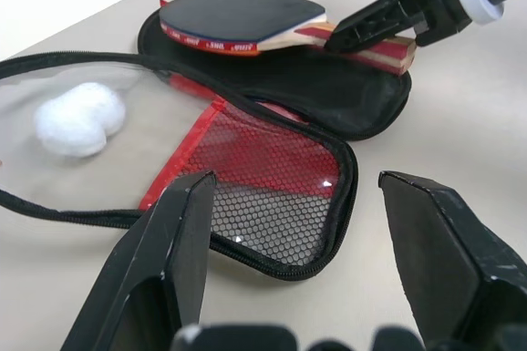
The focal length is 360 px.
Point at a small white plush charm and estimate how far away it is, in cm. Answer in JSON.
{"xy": [75, 122], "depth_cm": 22.3}
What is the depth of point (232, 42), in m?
0.273
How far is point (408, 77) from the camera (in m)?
0.282
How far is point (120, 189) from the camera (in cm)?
22.5
